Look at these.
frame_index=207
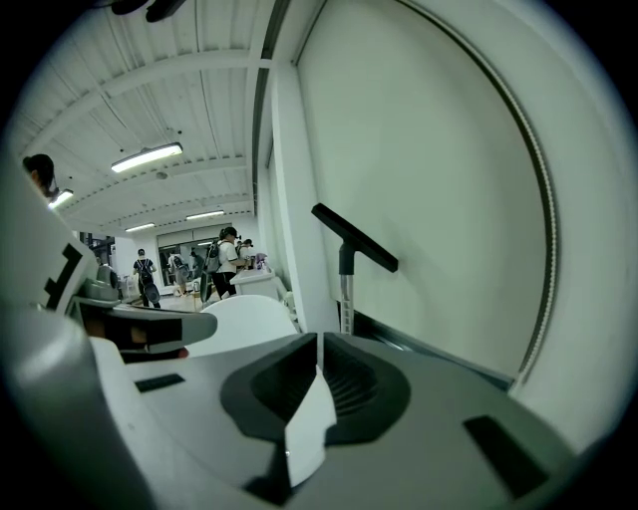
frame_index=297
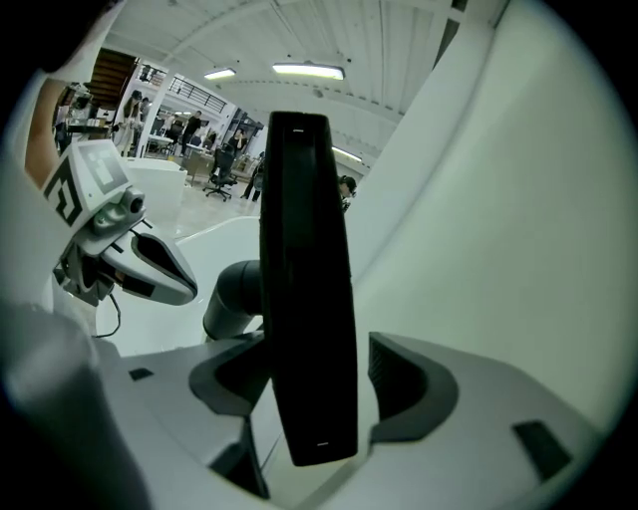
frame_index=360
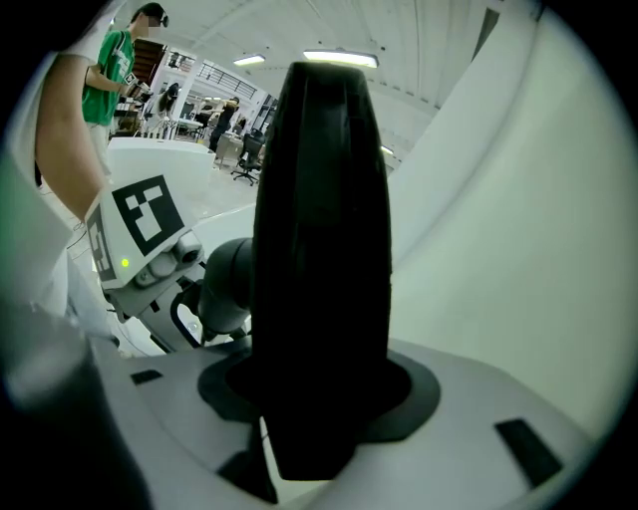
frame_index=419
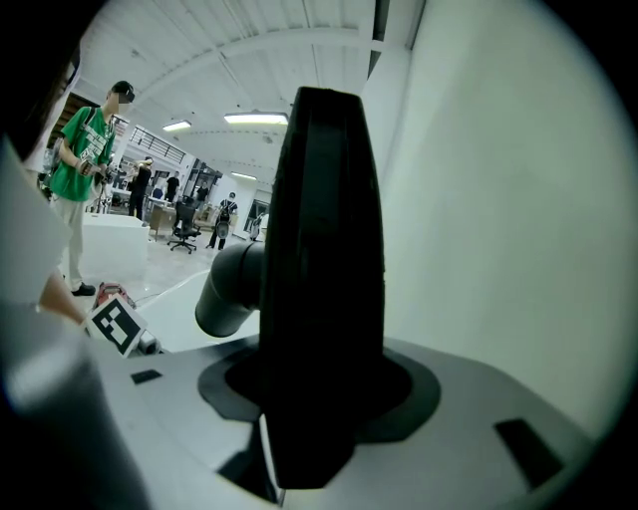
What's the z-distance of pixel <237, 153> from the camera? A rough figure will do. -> Pixel <237, 153> appears at a camera distance of 383 cm.
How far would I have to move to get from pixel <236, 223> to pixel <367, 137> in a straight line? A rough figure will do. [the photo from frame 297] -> A straight line from pixel <236, 223> to pixel <367, 137> would be 406 cm long.
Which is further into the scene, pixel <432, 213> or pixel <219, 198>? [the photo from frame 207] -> As for pixel <432, 213> and pixel <219, 198>, the farther away is pixel <219, 198>.
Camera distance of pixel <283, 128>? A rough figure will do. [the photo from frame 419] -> Looking through the camera, pixel <283, 128> is about 230 cm away.
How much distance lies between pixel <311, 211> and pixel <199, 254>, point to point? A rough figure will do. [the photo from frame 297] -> The distance from pixel <311, 211> to pixel <199, 254> is 96 cm.
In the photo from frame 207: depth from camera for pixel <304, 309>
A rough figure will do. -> Relative to the camera, pixel <304, 309> sits at a depth of 77 cm.
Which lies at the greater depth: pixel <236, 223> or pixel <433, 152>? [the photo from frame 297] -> Ranking pixel <236, 223> and pixel <433, 152> by depth, the farther comes out as pixel <236, 223>.
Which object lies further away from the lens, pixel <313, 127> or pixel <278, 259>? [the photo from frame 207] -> Between pixel <278, 259> and pixel <313, 127>, the one that lies farther from the camera is pixel <278, 259>.
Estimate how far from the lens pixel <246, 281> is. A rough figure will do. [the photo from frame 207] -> The depth at pixel <246, 281> is 160 cm.
